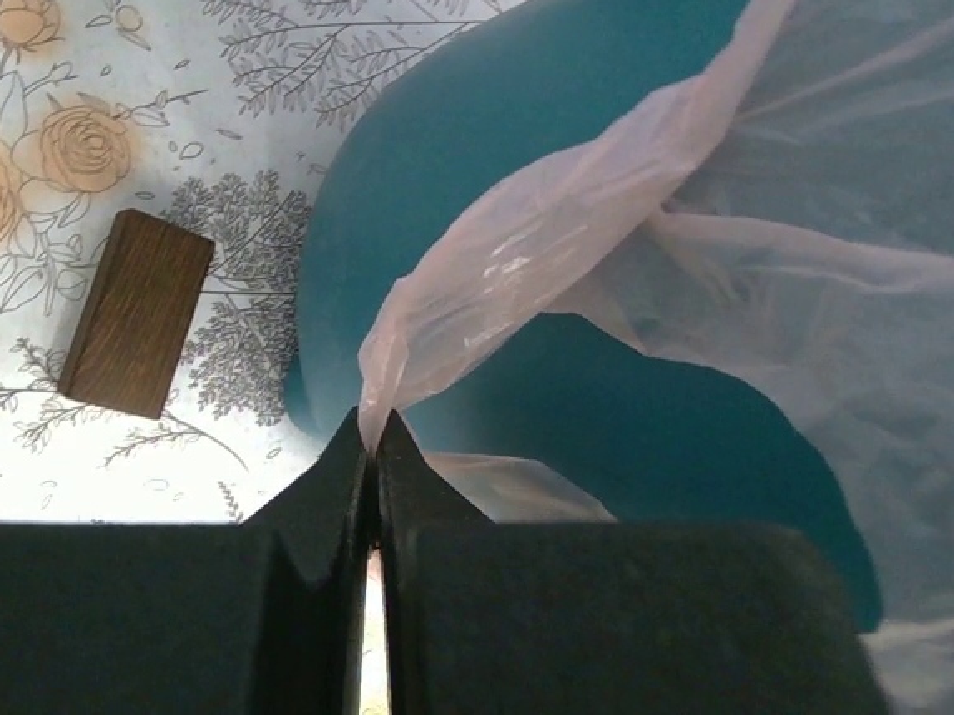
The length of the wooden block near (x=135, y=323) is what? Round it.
Around 6 cm, longest side.
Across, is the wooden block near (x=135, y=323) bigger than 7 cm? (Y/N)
N
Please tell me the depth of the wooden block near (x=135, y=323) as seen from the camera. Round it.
I'd say 22 cm.
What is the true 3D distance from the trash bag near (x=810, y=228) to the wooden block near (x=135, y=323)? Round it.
Looks like 18 cm.
